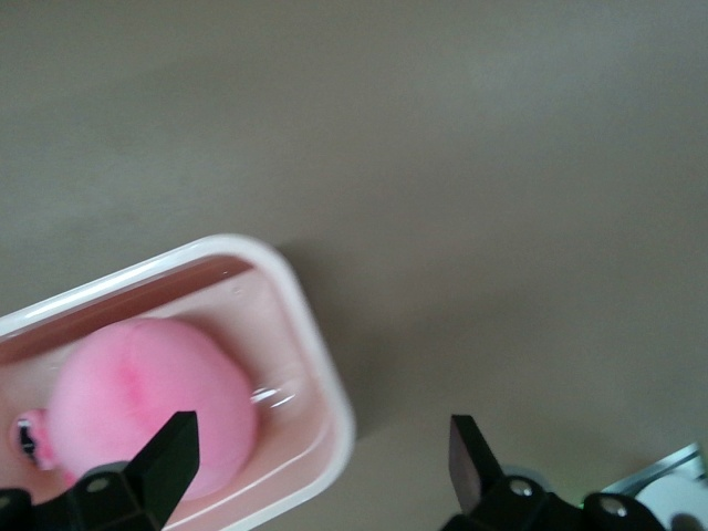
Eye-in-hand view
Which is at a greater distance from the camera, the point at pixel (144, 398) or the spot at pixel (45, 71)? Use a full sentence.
Seen from the camera, of the point at pixel (144, 398) and the spot at pixel (45, 71) the further one is the spot at pixel (45, 71).

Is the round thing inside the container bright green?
No, it's pink.

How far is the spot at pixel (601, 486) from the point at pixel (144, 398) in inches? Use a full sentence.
A string stretched from the spot at pixel (601, 486) to the point at pixel (144, 398) would measure 23 inches.

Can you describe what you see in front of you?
A pale container with rounded corners and a white rim sits at the lower left on a plain greyish surface, holding a round pink object that looks soft. Your black gripper fingers reach in from the bottom edge, one of them overlapping the container. At the lower right there is also a partly visible white object with a shiny edge, while the rest of the surface is empty.

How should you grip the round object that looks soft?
Gently, around its sides, without squeezing hard.

